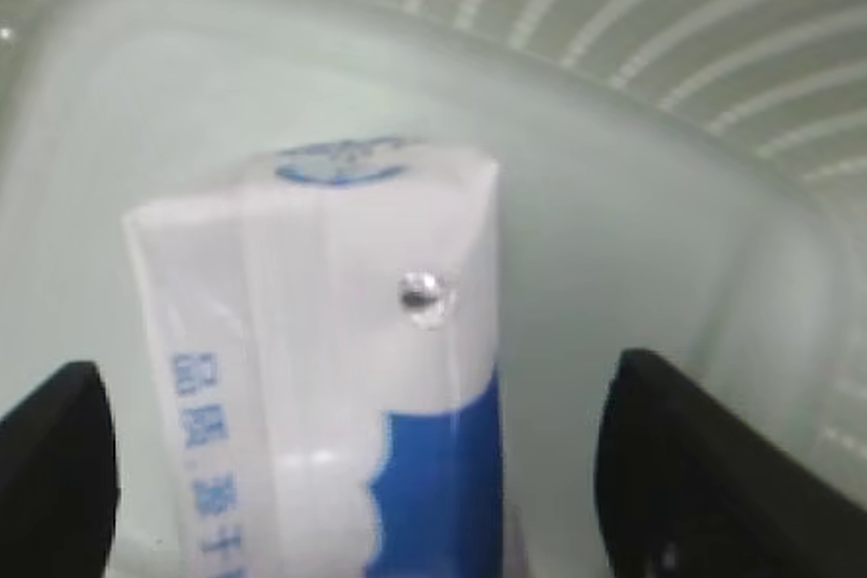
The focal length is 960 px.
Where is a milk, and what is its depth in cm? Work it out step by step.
Location: (329, 388)
Opposite edges: (178, 459), (500, 434)
Span in the image = √((500 - 178)² + (459 - 434)²) = 323 px
Actual span ≈ 3.1 cm
Distance from the camera = focal length · actual span / span in the image = 960 · 3.1 / 323 = 9.2 cm
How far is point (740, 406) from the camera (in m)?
0.191
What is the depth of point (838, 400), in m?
0.187
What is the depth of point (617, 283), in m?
0.189
